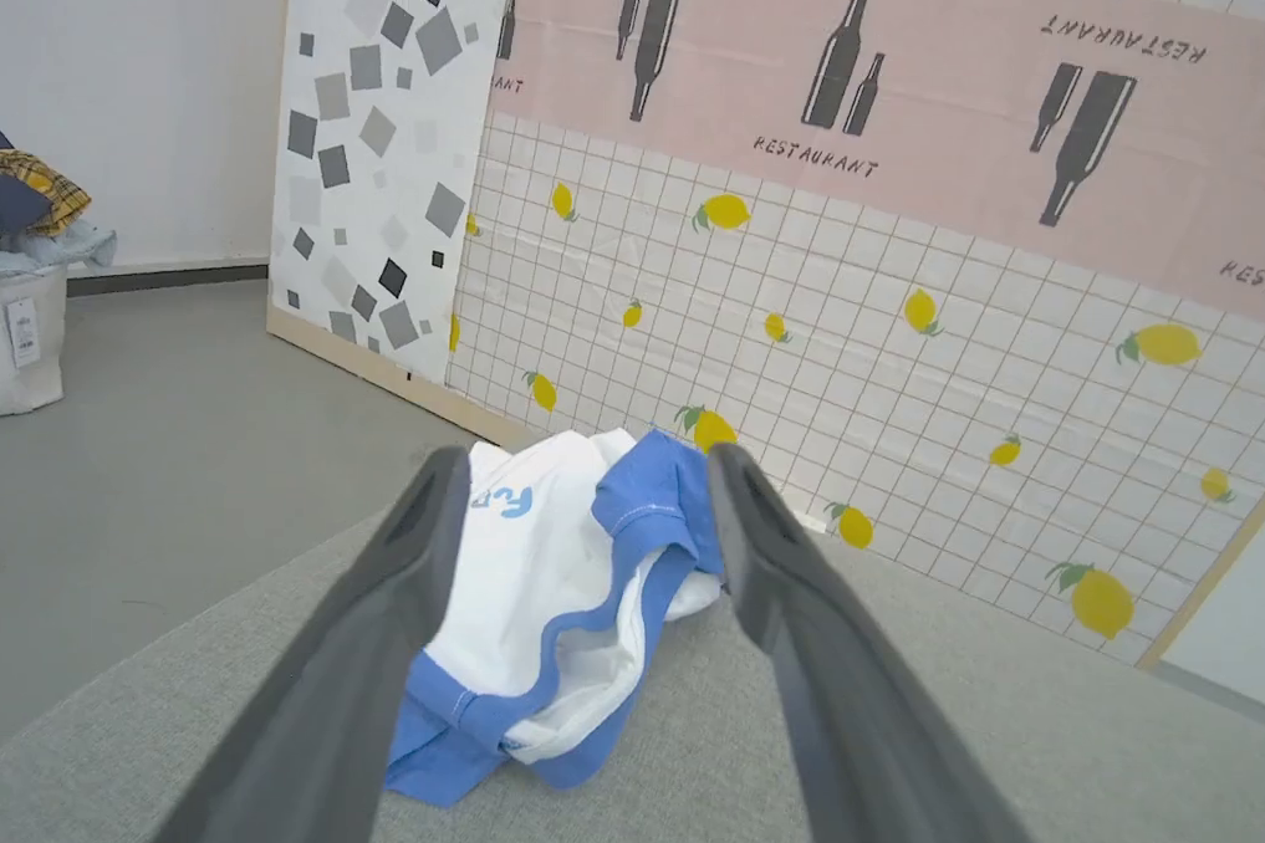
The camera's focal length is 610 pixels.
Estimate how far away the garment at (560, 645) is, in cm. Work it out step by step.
Physical size ≈ 17.2 cm
Edges: (527, 763), (621, 431)
Apparent size = √((621 − 527)² + (763 − 431)²) = 345 px
Depth = focal length × physical size ÷ apparent size = 610 × 17.2 ÷ 345 = 30.4 cm
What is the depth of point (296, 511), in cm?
100.4
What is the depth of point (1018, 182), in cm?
75.3
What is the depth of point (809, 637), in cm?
7.3
